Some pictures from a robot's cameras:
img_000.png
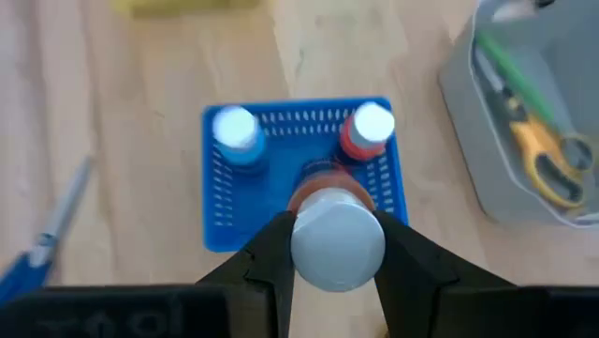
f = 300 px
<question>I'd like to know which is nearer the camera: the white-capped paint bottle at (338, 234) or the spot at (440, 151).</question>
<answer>the white-capped paint bottle at (338, 234)</answer>
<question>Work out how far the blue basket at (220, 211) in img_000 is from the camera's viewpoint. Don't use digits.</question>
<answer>twenty-six centimetres</answer>
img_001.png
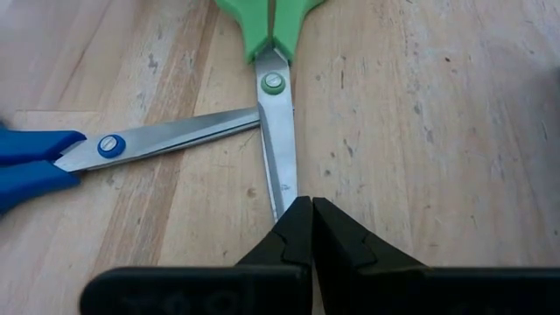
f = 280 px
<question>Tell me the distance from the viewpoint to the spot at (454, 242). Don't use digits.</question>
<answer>eleven centimetres</answer>
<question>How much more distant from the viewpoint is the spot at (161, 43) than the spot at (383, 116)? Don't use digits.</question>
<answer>three centimetres</answer>
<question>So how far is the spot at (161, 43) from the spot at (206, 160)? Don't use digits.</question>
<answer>eight centimetres</answer>
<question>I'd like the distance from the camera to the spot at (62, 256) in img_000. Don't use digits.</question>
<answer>twenty-seven centimetres</answer>
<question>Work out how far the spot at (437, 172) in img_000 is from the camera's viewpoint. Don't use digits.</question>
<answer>thirty centimetres</answer>
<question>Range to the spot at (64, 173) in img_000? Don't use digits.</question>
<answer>twenty-nine centimetres</answer>
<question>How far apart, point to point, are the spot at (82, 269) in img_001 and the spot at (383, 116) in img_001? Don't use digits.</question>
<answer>fourteen centimetres</answer>
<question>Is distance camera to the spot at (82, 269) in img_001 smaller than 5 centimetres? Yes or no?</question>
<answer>no</answer>
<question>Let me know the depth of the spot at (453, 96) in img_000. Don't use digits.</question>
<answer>thirty centimetres</answer>
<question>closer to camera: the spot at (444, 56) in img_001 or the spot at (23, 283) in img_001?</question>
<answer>the spot at (23, 283) in img_001</answer>
